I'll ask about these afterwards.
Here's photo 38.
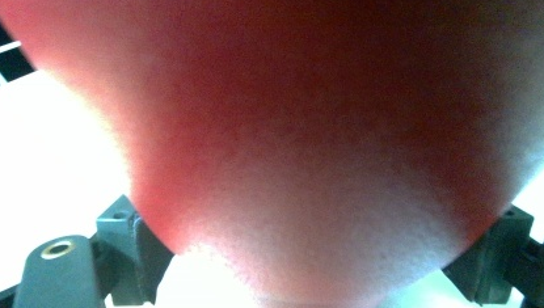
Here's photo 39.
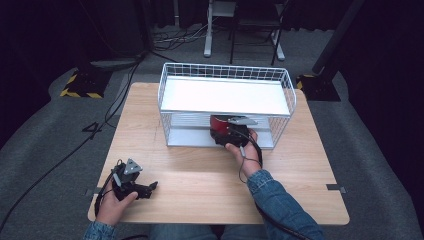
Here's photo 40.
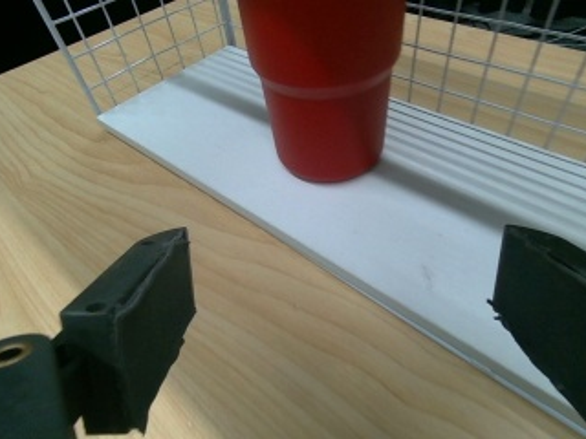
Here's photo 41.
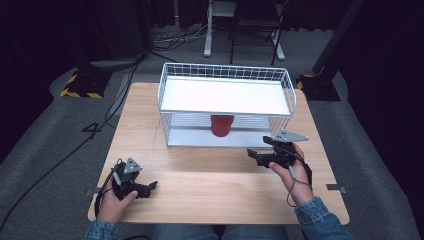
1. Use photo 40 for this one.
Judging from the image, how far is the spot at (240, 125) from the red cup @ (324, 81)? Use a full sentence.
The straight-line distance between the spot at (240, 125) and the red cup @ (324, 81) is 5.1 inches.
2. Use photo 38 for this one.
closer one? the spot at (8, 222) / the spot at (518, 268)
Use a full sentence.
Of the spot at (8, 222) and the spot at (518, 268), nearest the camera position is the spot at (518, 268).
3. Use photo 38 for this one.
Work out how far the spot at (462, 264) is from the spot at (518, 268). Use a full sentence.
Between the spot at (462, 264) and the spot at (518, 268), the distance is 0.4 inches.
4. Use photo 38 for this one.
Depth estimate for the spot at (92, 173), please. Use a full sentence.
The z-distance from the camera to the spot at (92, 173) is 8.0 inches.
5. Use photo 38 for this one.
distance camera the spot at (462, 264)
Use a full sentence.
The z-distance from the camera to the spot at (462, 264) is 2.9 inches.
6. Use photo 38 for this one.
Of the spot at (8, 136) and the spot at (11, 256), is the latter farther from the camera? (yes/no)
no
